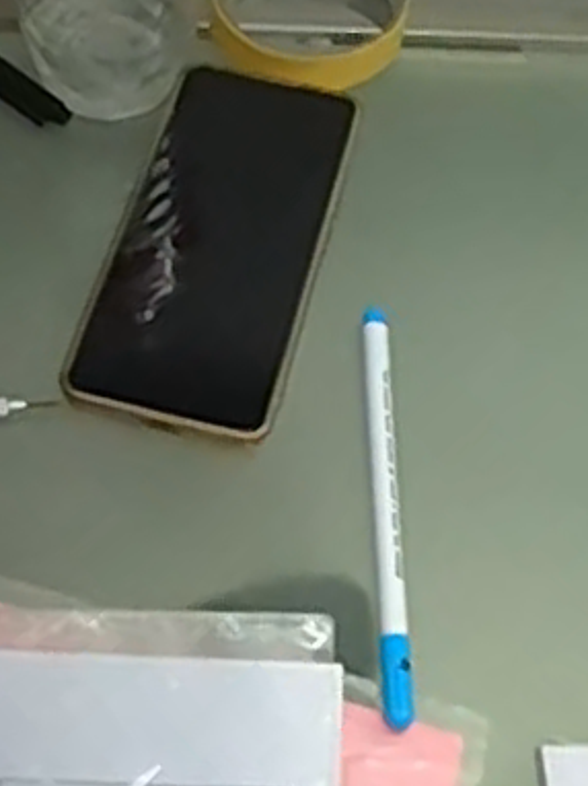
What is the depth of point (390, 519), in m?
0.429
